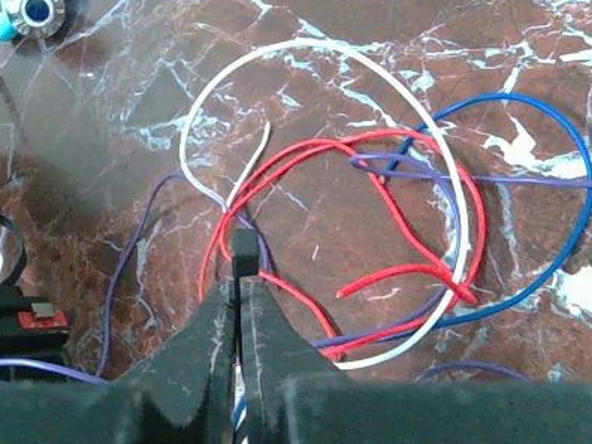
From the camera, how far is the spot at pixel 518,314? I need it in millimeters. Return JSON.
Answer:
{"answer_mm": 169}
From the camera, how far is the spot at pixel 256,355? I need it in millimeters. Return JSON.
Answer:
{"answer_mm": 94}
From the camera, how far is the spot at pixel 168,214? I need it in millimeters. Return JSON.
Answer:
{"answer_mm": 260}
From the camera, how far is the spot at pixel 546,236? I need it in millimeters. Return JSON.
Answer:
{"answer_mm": 173}
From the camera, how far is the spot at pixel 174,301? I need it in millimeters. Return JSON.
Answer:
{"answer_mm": 237}
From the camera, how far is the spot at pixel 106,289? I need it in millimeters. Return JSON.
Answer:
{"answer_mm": 262}
